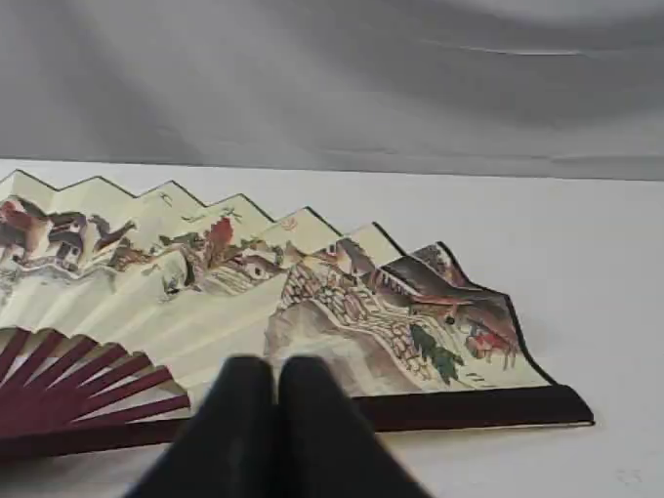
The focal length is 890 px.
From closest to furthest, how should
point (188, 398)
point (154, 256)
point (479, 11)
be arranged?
point (188, 398) < point (154, 256) < point (479, 11)

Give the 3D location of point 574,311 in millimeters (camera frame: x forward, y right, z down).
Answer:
(538, 142, 37)

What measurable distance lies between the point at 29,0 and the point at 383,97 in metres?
0.541

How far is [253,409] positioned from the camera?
0.323ft

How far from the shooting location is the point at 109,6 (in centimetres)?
127.5

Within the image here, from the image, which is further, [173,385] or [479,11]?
[479,11]

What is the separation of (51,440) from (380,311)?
0.196 meters

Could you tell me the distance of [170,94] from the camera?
1.334 m

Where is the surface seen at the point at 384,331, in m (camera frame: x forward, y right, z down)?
(0.482, 0.028, 0.044)

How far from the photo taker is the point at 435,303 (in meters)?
0.505

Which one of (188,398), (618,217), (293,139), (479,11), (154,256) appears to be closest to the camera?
(188,398)

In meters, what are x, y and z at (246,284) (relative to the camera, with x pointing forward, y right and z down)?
(0.514, -0.050, 0.021)

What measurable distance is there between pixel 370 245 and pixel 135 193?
7.22 inches

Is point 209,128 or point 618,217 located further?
point 209,128

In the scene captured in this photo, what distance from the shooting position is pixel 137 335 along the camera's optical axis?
462 millimetres

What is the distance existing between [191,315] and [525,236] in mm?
252

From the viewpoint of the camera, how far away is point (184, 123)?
1356 mm

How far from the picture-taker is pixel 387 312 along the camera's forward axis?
0.495m

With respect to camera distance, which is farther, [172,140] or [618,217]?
[172,140]

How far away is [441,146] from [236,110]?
312 mm

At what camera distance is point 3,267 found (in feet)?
1.731

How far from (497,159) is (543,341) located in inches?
31.48

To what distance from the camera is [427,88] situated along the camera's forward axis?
125.1 cm
